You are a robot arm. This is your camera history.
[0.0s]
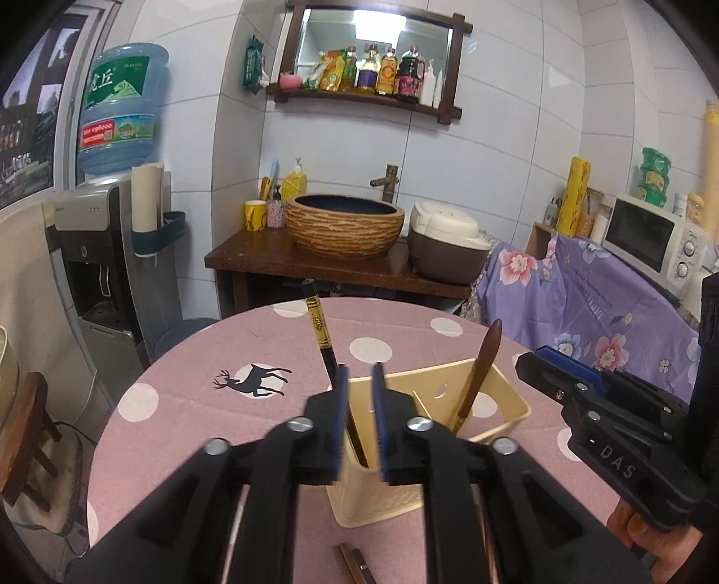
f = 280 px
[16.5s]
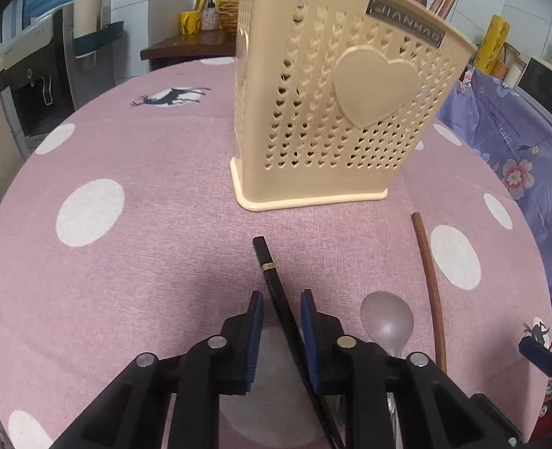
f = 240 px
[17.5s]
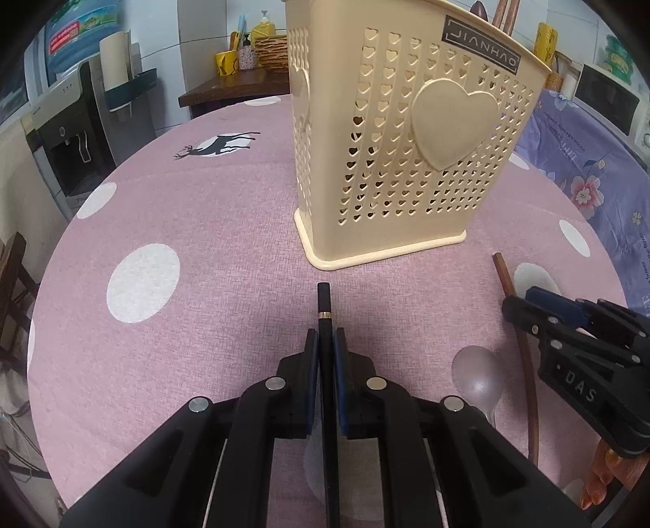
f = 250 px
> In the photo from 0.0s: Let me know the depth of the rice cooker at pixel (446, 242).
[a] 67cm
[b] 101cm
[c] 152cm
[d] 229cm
[a] 67cm
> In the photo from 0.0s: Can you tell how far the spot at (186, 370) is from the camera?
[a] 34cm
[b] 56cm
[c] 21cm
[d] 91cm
[a] 34cm
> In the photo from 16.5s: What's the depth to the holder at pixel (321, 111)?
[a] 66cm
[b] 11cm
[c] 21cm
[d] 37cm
[b] 11cm
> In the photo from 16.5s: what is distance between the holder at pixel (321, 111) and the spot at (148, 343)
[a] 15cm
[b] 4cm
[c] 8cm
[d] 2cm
[a] 15cm
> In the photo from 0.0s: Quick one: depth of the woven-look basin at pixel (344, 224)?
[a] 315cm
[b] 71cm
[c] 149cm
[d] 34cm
[b] 71cm
